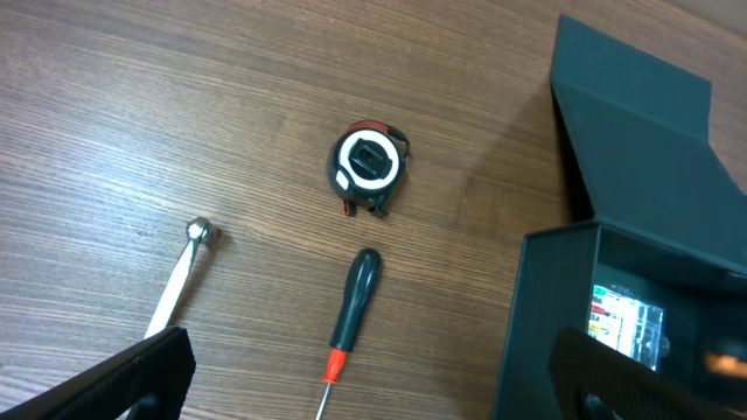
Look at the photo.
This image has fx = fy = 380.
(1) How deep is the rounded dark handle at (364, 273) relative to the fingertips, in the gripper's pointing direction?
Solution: It's 15.9 cm.
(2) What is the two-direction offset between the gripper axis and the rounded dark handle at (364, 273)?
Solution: Go 0.6 cm to the left and 9.1 cm down.
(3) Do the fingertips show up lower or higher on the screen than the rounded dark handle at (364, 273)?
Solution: In the picture, the fingertips appear lower than the rounded dark handle at (364, 273).
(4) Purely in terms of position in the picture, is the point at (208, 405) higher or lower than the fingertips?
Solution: The point at (208, 405) is lower in the picture.
